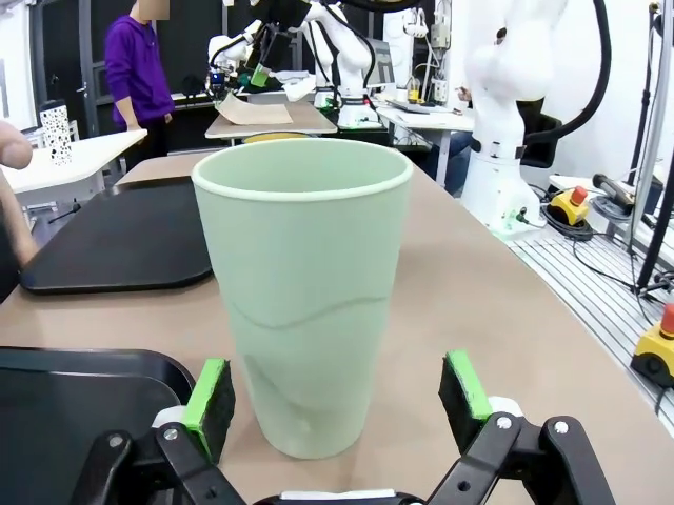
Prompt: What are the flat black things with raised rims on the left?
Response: Black trays

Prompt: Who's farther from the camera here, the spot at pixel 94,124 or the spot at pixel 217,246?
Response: The spot at pixel 94,124.

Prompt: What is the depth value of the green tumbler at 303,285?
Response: 0.13 m.

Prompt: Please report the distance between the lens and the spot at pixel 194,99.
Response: 3.56 m.

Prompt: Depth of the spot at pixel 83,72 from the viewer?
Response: 3.42 m.

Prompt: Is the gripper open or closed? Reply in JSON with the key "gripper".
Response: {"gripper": "open"}

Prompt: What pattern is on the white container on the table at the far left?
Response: It has small black spots scattered over a white surface.

